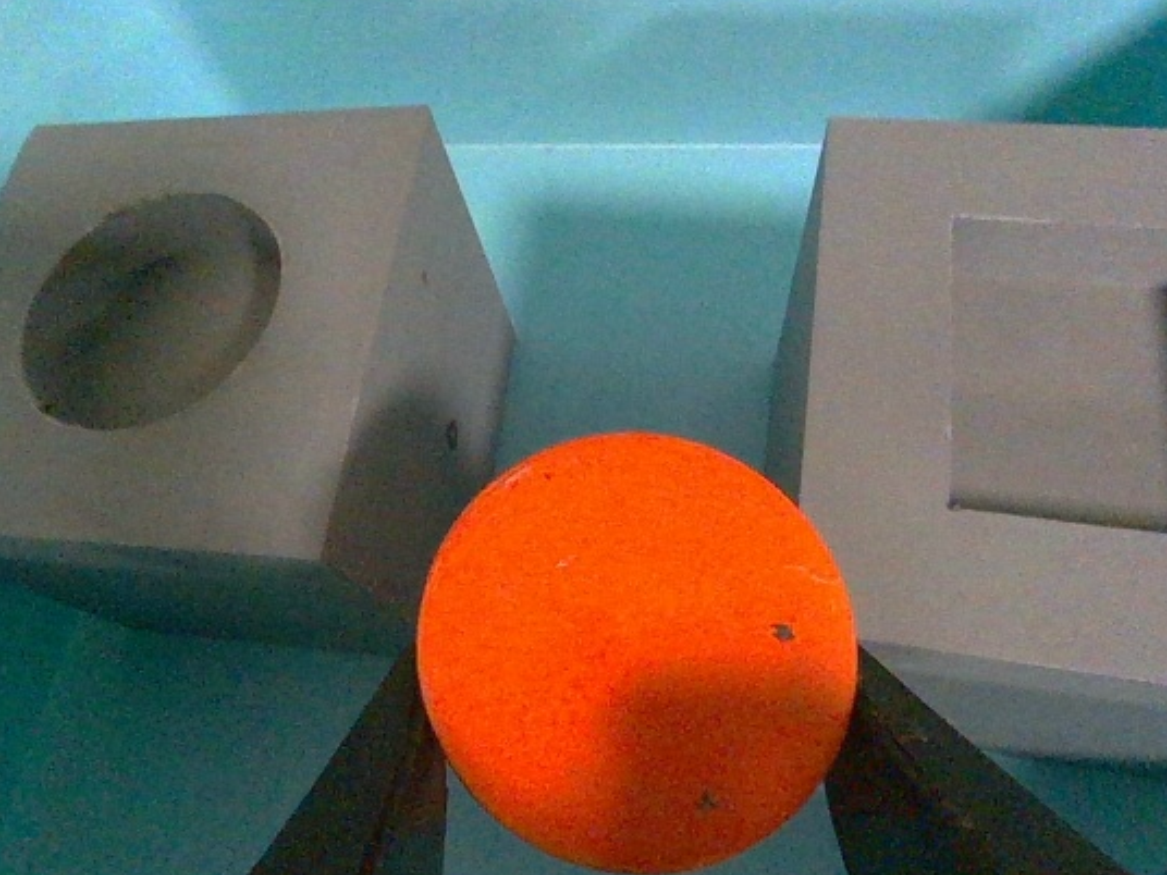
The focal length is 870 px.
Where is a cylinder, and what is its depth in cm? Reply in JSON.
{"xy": [636, 649], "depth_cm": 8.5}
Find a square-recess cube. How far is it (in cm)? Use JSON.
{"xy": [1011, 488], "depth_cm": 11.9}
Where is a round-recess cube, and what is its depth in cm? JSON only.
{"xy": [183, 371], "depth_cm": 15.7}
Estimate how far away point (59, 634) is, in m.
0.22
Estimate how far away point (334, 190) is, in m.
0.16
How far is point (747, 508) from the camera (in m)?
0.09
